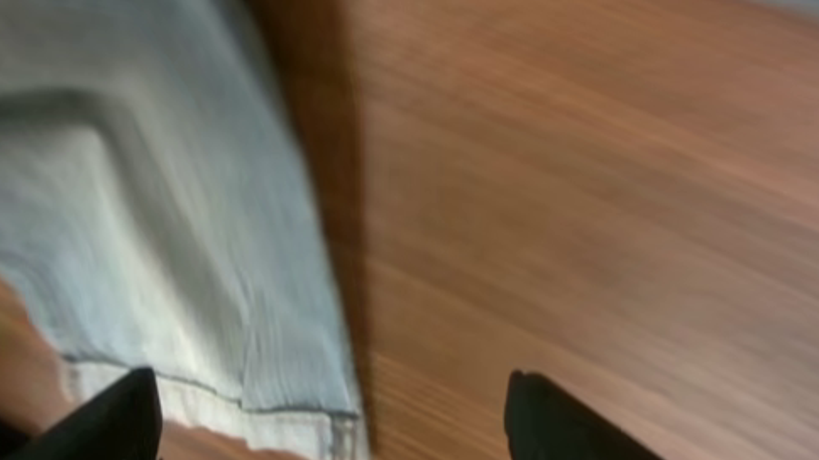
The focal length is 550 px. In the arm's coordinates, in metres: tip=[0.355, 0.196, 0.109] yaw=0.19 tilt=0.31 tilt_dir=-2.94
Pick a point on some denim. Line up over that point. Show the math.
Denim: pixel (76, 161)
Spot straight below the gripper: (449, 155)
Gap right in the picture ~ -0.174 m
Gap up in the picture ~ -0.025 m
Picture right, in the arm's axes = (cos(yaw), sin(yaw)) = (cos(0.19), sin(0.19)) = (0.982, 0.189)
Picture up, in the arm's axes = (-sin(yaw), cos(yaw)) = (-0.189, 0.982)
Move = gap right * picture right + gap up * picture up = -0.174 * (0.982, 0.189) + (-0.025) * (-0.189, 0.982) = (-0.166, -0.057) m
New position = tip + move = (0.355, 0.196) + (-0.166, -0.057) = (0.189, 0.139) m
Distance to move = sqrt((-0.166)**2 + (-0.057)**2) = 0.176 m
Lined up before moving (within 0.02 m)? 0.176 >= 0.02, so no
